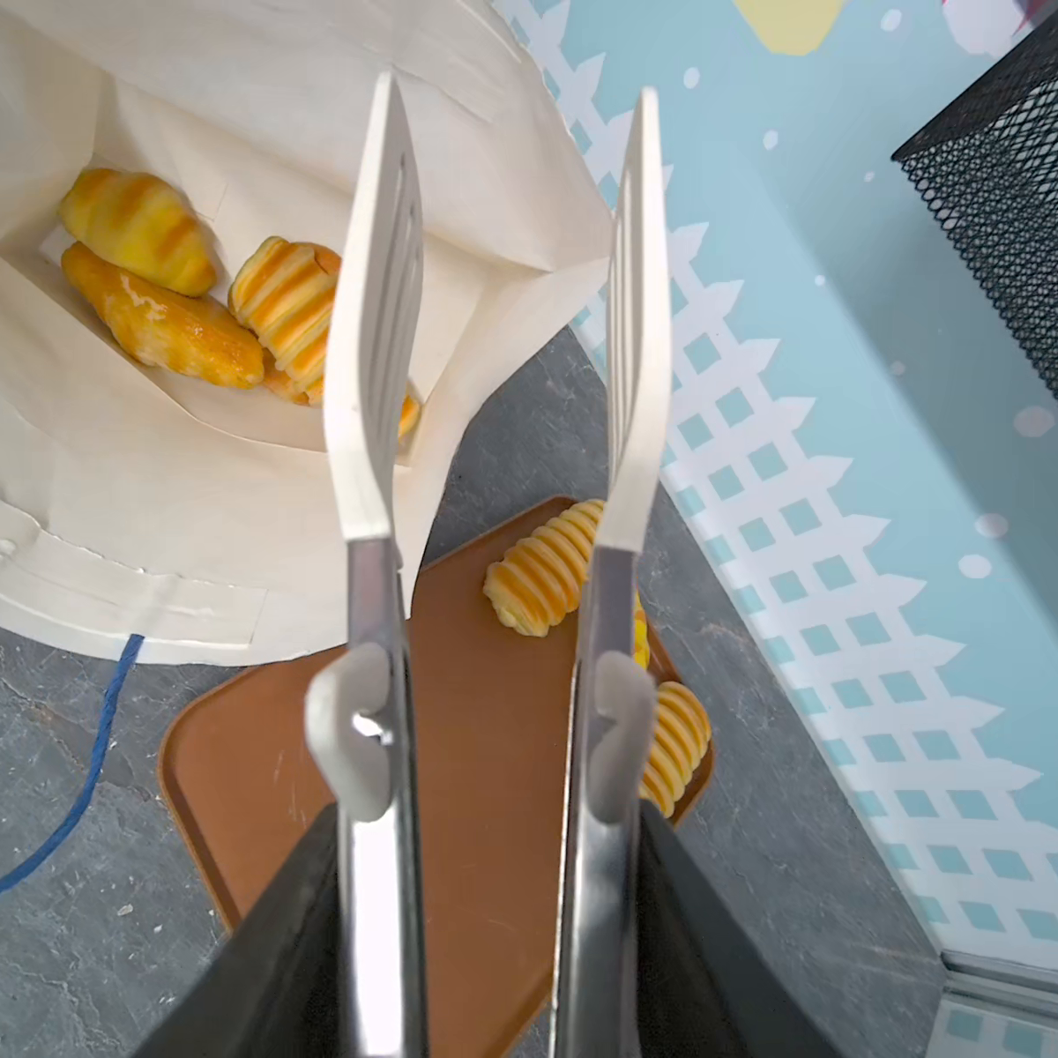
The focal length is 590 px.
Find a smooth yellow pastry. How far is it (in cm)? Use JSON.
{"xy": [125, 214], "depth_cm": 34.7}
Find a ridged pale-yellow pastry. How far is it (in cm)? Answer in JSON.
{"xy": [683, 721], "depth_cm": 48.2}
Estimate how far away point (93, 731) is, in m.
0.327
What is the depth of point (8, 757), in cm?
30.6
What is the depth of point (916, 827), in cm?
61.9
